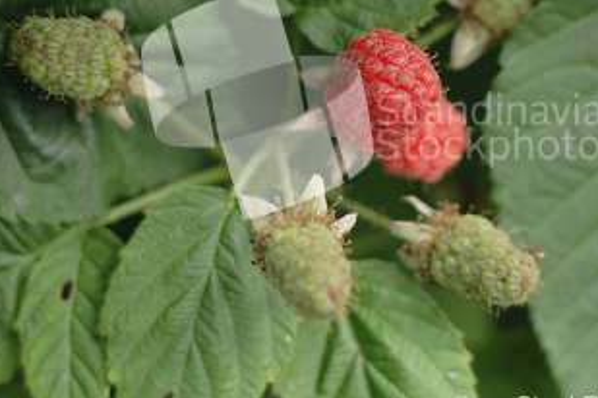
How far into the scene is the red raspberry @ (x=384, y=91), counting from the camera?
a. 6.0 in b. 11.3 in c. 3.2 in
a

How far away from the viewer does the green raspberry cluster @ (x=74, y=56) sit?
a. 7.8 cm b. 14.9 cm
b

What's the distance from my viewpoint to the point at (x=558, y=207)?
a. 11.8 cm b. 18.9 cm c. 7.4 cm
b

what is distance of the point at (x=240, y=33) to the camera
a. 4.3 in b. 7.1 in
b

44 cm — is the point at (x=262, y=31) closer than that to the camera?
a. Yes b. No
a

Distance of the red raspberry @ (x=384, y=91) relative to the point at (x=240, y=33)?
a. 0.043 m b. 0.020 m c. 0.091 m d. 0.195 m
a

